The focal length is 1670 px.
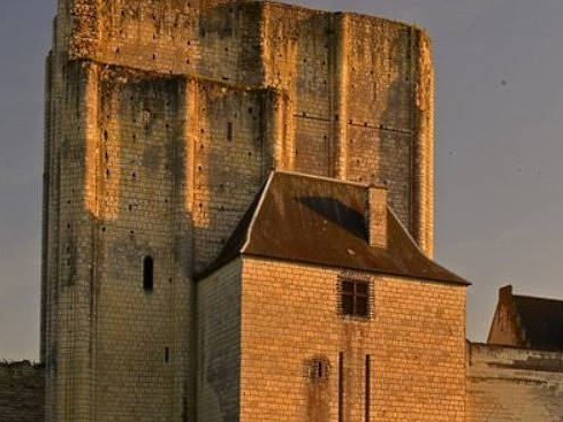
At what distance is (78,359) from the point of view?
41.6 metres

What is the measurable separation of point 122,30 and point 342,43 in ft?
21.0

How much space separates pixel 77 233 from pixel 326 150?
325 inches

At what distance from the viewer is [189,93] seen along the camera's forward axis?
43720mm

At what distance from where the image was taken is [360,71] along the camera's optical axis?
48.0 m

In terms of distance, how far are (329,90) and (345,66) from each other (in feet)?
2.76

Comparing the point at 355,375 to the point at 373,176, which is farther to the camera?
the point at 373,176

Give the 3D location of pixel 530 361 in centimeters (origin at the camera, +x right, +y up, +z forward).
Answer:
(681, -415, 4559)

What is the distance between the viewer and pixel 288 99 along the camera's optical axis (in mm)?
46021

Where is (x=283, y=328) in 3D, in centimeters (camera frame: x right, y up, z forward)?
(6, -275, 3942)

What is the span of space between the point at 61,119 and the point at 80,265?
3939mm

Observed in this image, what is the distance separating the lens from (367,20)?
159ft

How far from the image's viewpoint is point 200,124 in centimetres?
4379

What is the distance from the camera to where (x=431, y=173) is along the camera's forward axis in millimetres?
48242

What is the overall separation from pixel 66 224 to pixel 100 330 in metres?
2.79

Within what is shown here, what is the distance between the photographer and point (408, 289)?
4125cm

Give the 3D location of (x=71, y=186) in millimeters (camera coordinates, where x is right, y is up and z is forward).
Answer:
(-5178, 606, 42393)

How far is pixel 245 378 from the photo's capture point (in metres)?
38.7

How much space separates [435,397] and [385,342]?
2.00 metres

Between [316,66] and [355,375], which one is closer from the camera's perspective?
[355,375]
